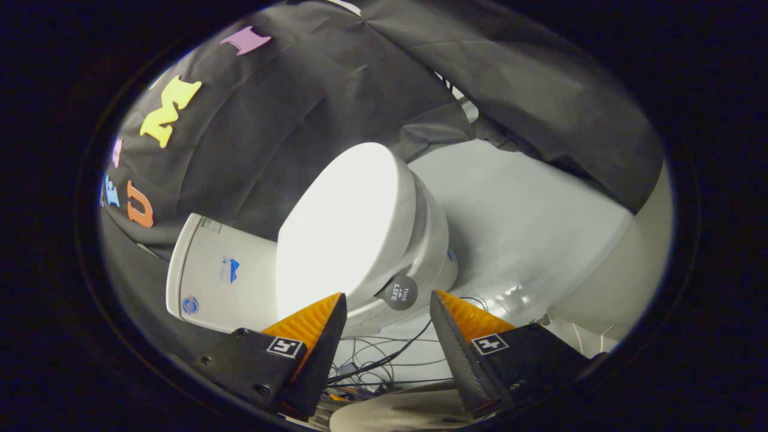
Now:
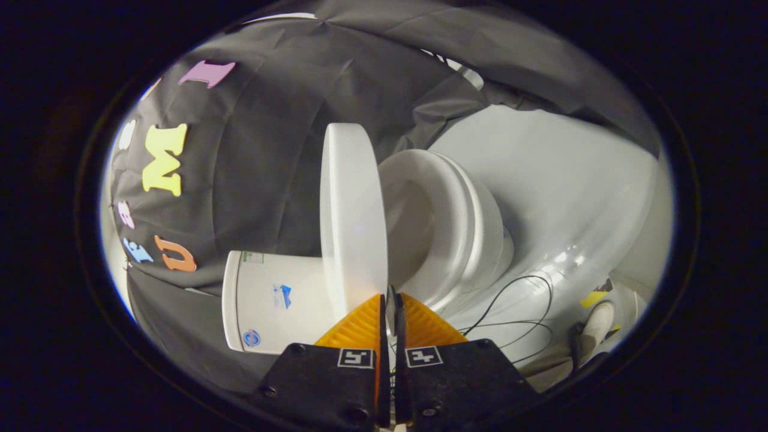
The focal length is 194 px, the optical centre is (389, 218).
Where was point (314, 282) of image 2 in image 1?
[264, 264]
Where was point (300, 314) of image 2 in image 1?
[243, 291]
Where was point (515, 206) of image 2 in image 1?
[469, 238]
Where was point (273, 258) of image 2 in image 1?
[231, 231]
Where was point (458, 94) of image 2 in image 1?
[449, 122]
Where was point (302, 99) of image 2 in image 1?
[308, 89]
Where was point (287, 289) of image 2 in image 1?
[235, 264]
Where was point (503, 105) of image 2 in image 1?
[487, 142]
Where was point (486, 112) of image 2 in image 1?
[469, 144]
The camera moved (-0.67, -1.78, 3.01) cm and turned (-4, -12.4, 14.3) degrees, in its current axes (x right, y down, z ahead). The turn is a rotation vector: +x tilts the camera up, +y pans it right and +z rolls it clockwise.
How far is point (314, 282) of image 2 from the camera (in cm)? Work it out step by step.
Match in image 1: (264, 264)
Lens distortion: too large to triangulate
Depth by eye: about 50.2 cm
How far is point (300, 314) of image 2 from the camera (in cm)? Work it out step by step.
Match in image 1: (243, 291)
Lens distortion: too large to triangulate
Depth by eye: about 39.7 cm
